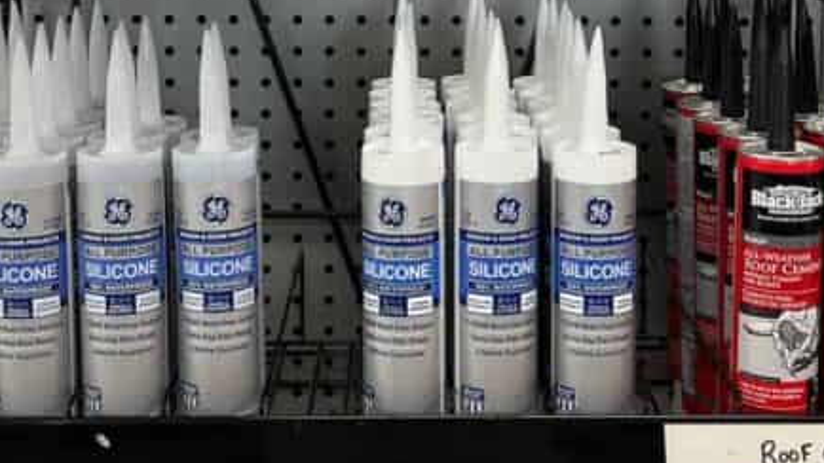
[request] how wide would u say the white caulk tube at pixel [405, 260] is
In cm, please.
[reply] About 4.0 cm.
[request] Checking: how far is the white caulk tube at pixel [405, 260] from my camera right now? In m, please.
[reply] About 1.055 m.
